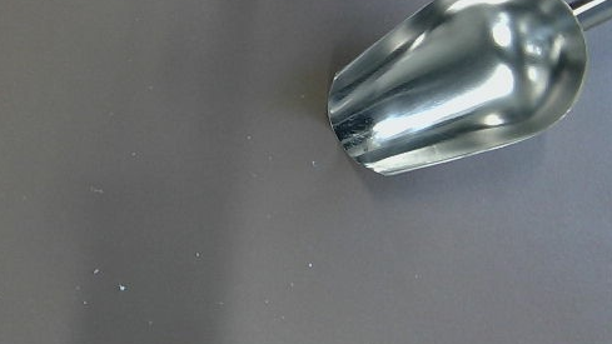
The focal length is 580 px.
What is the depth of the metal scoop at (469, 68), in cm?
32.7
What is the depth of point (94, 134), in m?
0.38
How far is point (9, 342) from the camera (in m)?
0.36
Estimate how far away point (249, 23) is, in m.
0.38
